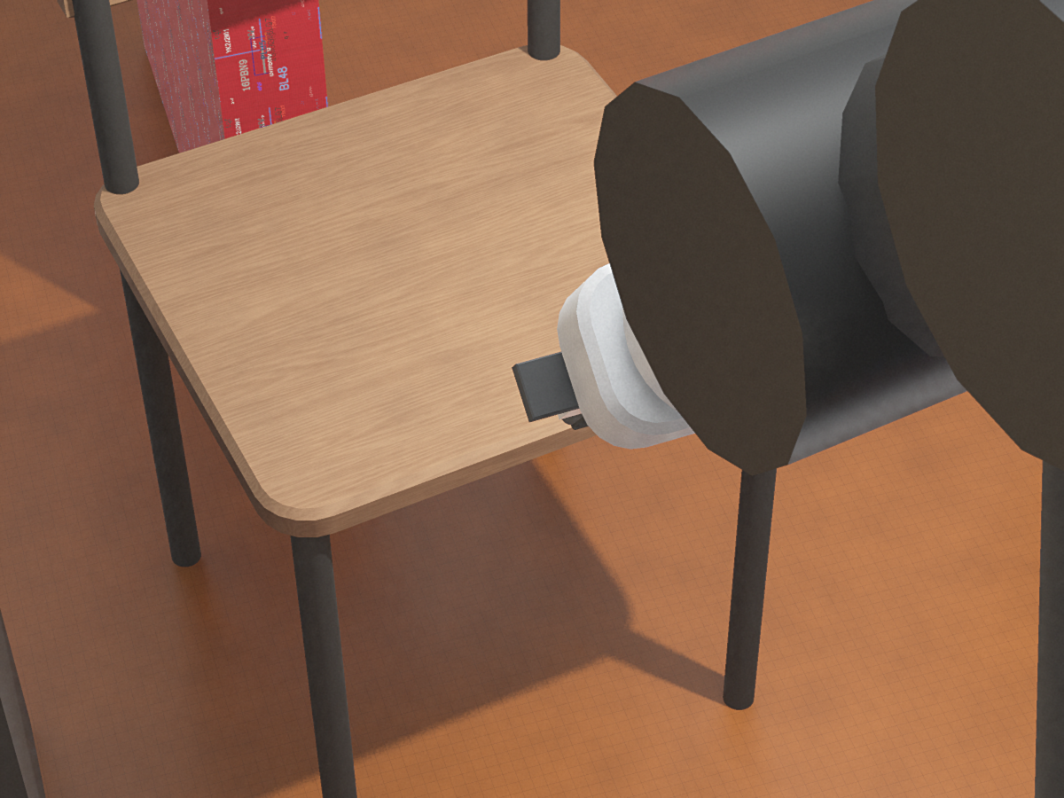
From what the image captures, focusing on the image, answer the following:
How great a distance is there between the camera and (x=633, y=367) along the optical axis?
0.661 metres

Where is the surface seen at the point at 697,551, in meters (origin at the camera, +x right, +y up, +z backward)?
(0.156, -0.144, -2.219)

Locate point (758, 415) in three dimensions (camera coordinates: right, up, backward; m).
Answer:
(0.052, -0.004, -0.536)

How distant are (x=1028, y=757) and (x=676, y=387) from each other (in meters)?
1.563

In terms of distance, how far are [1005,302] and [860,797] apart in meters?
1.641

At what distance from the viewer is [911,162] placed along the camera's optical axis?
0.448 metres

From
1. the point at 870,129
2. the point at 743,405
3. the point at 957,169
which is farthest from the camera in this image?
the point at 743,405

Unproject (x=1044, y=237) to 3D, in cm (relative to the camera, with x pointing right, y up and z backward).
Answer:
(9.0, 2.9, -41.6)

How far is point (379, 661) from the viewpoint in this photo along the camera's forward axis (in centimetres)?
213.1

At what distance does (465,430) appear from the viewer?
1697 millimetres

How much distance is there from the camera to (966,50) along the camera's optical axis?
1.369 ft

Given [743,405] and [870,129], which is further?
[743,405]

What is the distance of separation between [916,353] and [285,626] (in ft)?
5.526

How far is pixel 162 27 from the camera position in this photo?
97.64 inches

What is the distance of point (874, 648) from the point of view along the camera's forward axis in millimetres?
2137

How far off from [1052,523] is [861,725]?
1626 millimetres

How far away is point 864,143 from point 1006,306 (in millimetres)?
75

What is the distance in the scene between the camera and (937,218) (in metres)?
0.446

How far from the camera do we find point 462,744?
2.066 meters

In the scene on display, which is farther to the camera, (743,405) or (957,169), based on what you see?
(743,405)

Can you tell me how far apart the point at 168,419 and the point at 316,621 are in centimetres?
40.4

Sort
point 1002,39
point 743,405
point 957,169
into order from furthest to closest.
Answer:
point 743,405 → point 957,169 → point 1002,39
